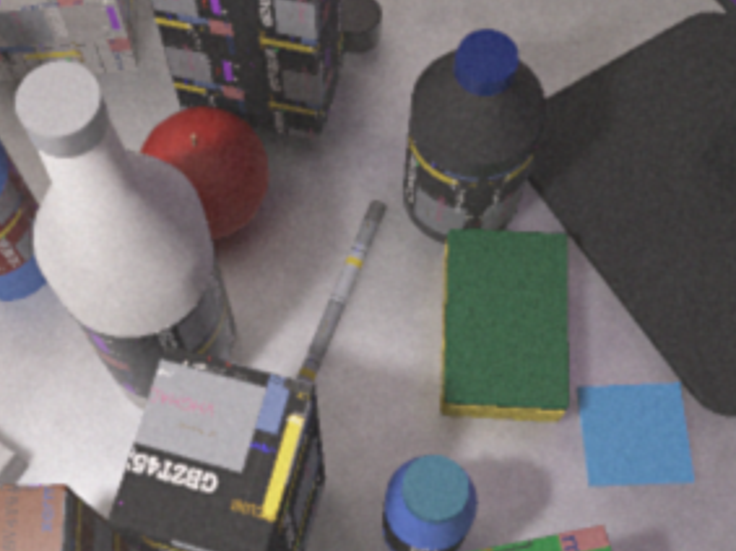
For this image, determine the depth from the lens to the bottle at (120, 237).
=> 18.6 in.
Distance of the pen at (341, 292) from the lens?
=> 27.3 in.
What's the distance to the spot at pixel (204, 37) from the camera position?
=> 25.8 in.
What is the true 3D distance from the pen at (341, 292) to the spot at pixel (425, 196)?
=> 2.9 in.
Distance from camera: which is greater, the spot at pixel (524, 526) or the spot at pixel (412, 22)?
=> The spot at pixel (412, 22).
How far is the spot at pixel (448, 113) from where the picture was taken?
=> 23.8 in.
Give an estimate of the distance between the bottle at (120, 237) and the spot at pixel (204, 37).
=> 8.5 in.
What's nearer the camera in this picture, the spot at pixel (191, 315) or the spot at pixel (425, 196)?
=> The spot at pixel (191, 315).
